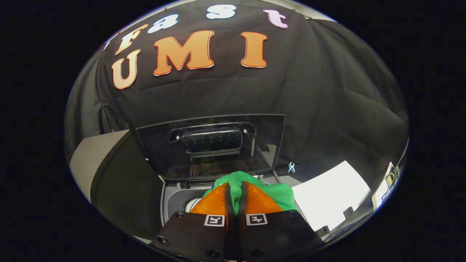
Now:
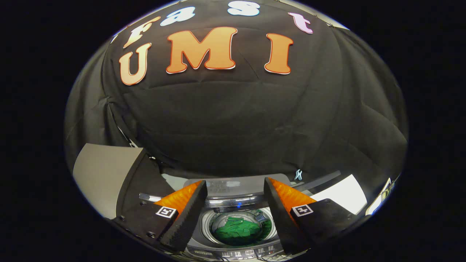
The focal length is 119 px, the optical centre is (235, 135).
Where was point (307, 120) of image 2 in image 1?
[290, 110]
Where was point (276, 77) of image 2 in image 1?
[253, 71]
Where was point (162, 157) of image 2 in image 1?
[155, 157]
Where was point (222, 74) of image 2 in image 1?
[203, 72]
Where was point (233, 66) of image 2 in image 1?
[212, 64]
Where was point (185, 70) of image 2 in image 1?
[170, 71]
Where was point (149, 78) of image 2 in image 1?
[138, 81]
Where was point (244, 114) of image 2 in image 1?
[226, 108]
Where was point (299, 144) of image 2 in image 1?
[286, 135]
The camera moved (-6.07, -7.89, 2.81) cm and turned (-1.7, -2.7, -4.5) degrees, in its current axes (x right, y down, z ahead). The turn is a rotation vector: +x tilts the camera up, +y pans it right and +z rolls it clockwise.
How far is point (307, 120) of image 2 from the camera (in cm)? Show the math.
Match in image 1: (290, 110)
Lens distortion: too large to triangulate
Estimated depth: about 76.4 cm
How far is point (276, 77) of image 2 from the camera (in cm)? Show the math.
Match in image 1: (253, 71)
Lens distortion: too large to triangulate
Estimated depth: about 58.6 cm
